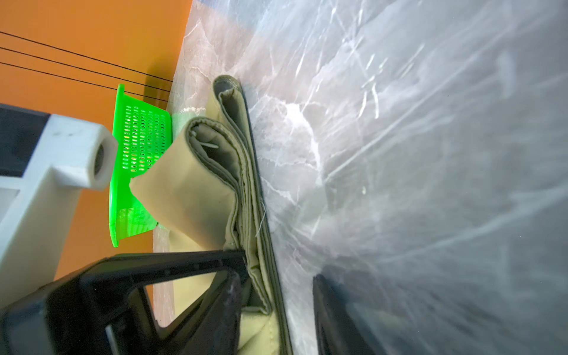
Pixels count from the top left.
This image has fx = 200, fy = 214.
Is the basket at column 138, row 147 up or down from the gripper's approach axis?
down
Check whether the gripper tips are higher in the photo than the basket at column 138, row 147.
no
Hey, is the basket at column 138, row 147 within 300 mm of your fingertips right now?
no
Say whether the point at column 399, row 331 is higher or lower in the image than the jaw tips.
lower
